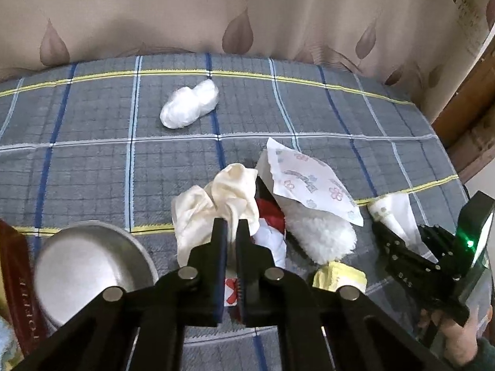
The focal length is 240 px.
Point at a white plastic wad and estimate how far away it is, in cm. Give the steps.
Pixel: (190, 104)
Endpoints: (178, 88), (198, 119)
Apparent size = √((198 - 178)² + (119 - 88)²) = 37 px
Actual size ≈ 4.4 cm
Depth = focal length × actual size / apparent size = 240 × 4.4 / 37 = 28.5 cm
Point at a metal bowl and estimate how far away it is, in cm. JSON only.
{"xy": [92, 263], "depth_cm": 14.9}
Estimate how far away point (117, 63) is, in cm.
30.6
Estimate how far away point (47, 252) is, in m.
0.143
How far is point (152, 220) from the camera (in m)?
0.220
